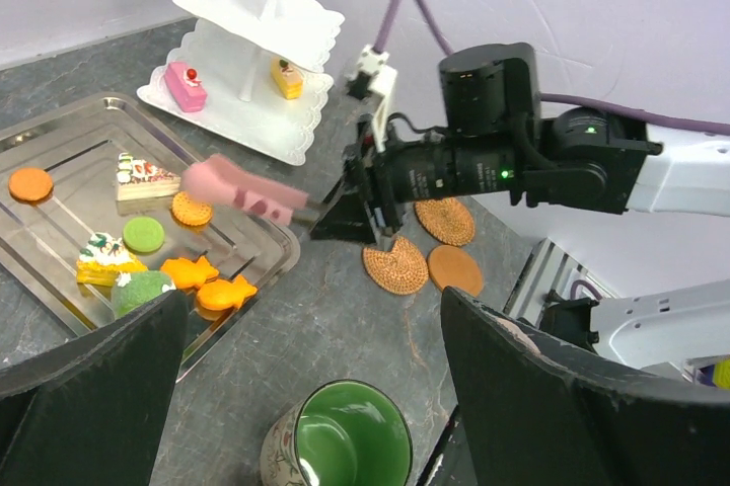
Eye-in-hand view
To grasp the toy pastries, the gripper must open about 2 inches.
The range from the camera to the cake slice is 20 inches.
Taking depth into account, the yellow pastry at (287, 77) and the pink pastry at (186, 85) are 7 inches apart.
